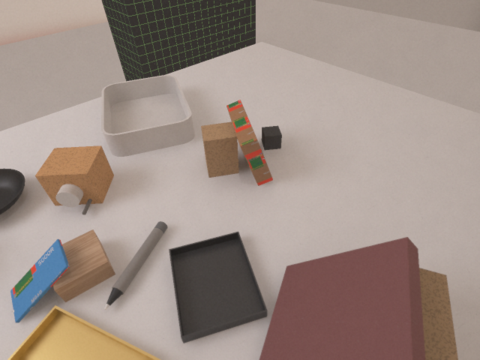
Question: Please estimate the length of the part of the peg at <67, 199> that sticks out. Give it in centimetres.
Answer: 1.5 cm

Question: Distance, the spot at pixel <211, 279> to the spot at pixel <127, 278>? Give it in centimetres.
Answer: 9.0 cm

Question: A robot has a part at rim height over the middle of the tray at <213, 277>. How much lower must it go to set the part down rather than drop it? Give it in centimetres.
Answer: 1.2 cm

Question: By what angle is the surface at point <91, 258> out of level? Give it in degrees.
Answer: 0°

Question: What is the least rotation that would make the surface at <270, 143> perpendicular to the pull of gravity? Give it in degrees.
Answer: 90°

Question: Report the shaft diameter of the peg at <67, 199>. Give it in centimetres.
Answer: 2.9 cm

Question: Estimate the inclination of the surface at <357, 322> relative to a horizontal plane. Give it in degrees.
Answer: 46°

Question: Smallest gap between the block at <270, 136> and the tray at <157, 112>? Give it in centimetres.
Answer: 12.2 cm

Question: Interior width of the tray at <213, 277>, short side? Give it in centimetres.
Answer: 8.1 cm

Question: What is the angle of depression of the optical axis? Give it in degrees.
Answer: 43°

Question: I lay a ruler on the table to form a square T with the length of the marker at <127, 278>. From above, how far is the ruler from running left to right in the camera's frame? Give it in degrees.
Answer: 21°

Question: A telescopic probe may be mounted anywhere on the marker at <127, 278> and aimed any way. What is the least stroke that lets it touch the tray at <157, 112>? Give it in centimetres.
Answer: 17.2 cm

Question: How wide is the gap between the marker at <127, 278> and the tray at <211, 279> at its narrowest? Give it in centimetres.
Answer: 2.2 cm

